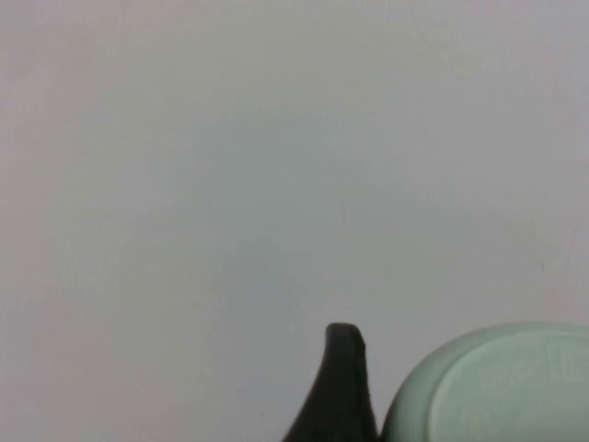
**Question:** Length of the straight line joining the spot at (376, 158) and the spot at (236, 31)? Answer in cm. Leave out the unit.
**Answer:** 10.1

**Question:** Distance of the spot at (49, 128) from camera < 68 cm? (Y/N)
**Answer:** Y

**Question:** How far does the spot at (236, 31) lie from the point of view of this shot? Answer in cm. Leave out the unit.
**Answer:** 29.9

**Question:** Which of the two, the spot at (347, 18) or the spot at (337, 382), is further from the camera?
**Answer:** spot at (347, 18)

